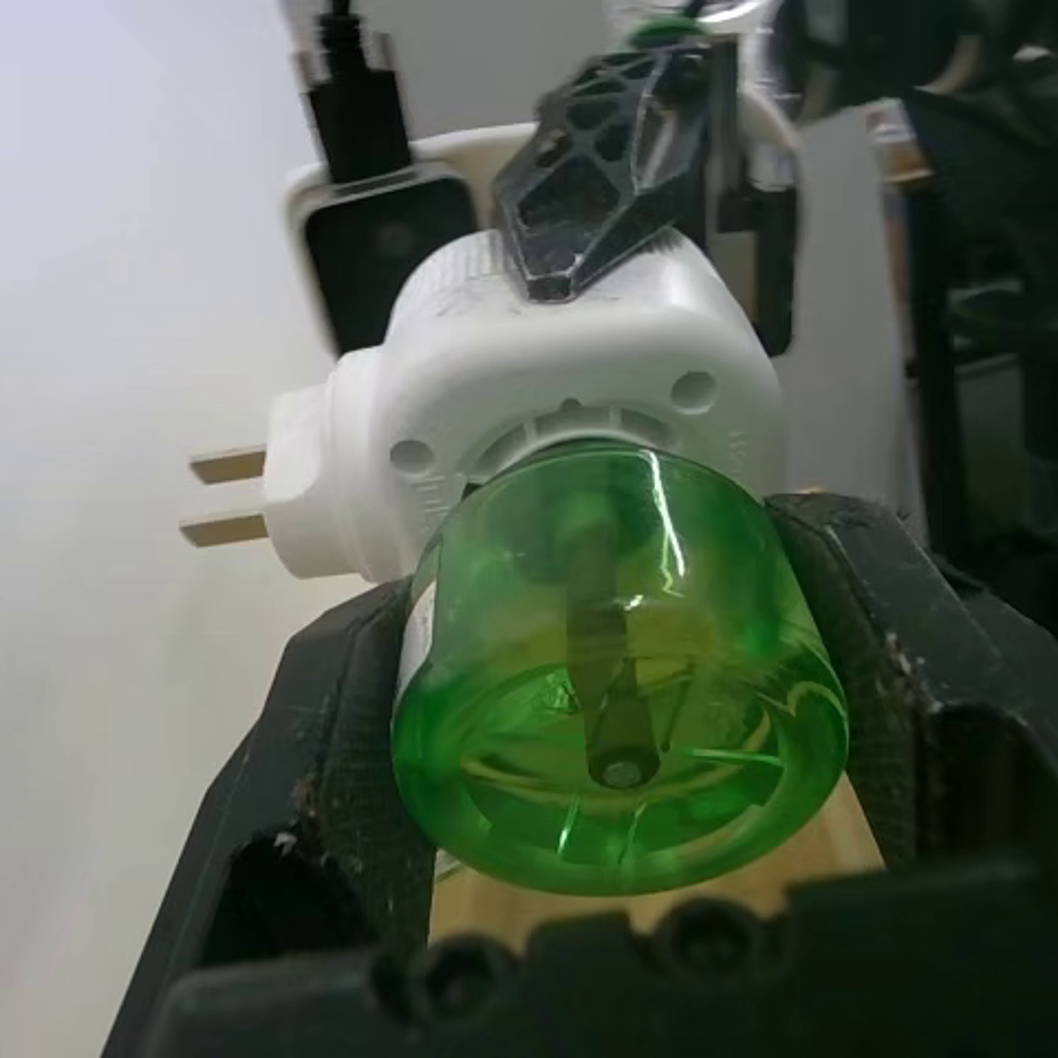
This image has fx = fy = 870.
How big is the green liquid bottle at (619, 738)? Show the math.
Physical size ~ 4.9 cm
Endpoints: (511, 467), (678, 885)
Apparent size = sqrt((678 - 511)**2 + (885 - 467)**2) = 450 px
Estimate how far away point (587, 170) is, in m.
0.117
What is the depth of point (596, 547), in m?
0.084
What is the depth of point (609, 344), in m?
0.102
